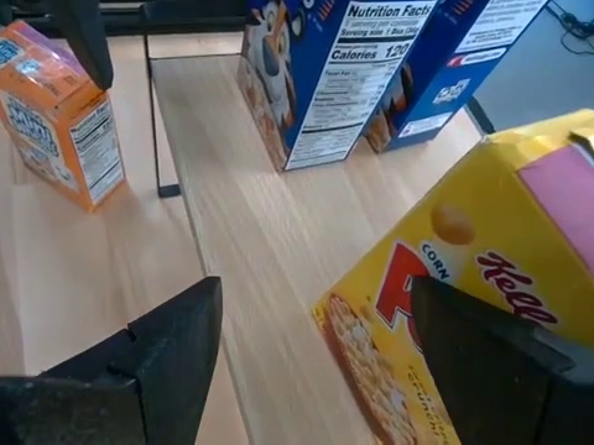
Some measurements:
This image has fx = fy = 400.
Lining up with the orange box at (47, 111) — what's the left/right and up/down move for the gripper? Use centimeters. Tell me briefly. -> 15.3cm left and 3.4cm up.
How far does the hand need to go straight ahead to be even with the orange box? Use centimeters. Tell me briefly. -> 15.2cm along the approach axis.
